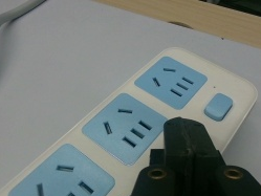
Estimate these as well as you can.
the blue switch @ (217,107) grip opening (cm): 1.2
